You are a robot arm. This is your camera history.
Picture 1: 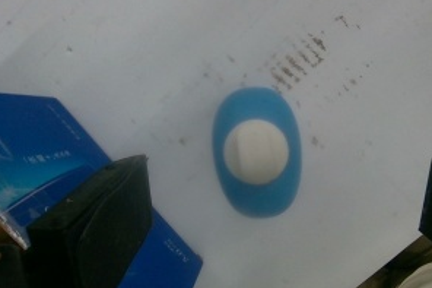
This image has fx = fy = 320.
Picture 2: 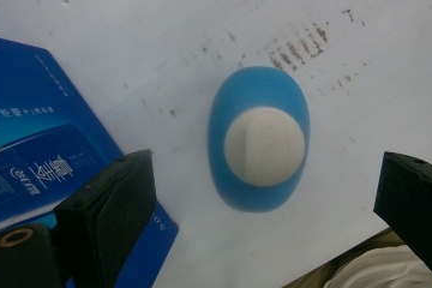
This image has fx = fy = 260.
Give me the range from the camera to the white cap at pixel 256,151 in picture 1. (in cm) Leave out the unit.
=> 15.5
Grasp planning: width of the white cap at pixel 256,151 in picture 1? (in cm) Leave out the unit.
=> 3.2
